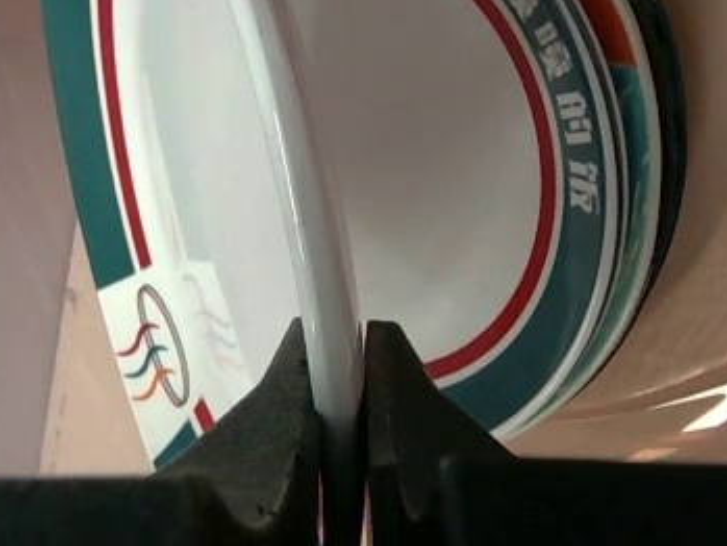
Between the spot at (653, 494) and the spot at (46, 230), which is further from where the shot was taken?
The spot at (46, 230).

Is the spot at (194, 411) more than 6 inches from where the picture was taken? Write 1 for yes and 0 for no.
1

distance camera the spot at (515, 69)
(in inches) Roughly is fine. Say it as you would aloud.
Nine inches.

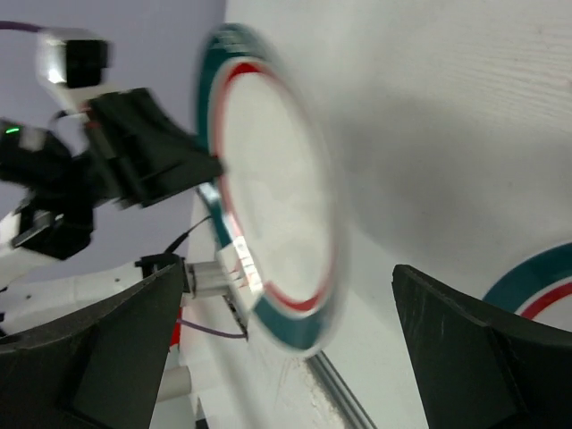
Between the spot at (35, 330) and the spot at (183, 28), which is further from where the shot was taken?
The spot at (183, 28).

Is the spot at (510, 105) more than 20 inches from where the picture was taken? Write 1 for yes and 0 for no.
0

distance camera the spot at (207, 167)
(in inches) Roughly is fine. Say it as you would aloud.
Eleven inches.

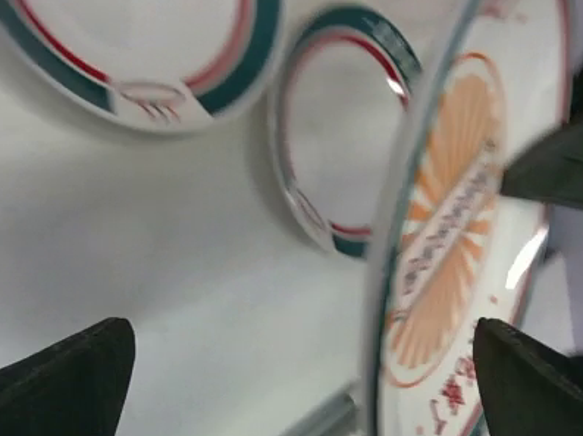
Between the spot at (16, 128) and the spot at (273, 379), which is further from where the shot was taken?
The spot at (273, 379).

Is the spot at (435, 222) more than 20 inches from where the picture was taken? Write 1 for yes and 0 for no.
0

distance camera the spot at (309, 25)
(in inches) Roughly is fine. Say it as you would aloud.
Seventeen inches.

